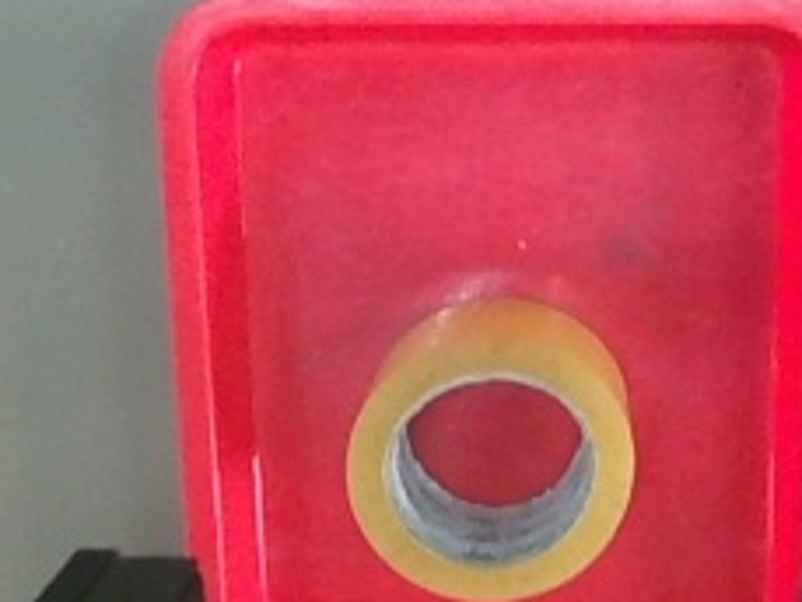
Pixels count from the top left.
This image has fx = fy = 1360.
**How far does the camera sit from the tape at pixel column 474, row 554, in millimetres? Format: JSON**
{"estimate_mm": 535}

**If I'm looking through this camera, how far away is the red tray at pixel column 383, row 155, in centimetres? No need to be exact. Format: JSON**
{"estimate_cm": 55}

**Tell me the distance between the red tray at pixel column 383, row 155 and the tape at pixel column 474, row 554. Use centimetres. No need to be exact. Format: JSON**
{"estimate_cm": 16}

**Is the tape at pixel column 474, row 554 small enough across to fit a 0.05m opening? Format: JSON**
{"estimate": false}

